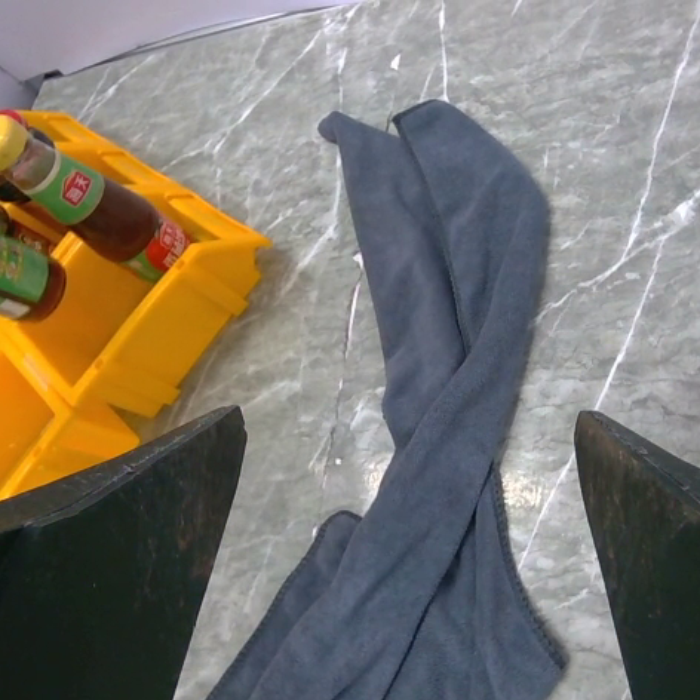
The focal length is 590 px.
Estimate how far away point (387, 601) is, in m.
0.34
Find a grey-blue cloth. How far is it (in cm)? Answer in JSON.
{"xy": [404, 614], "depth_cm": 33.0}
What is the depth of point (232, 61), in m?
0.61
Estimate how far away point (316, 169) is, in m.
0.51
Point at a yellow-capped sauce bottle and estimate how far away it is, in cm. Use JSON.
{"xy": [113, 218], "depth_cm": 39.4}
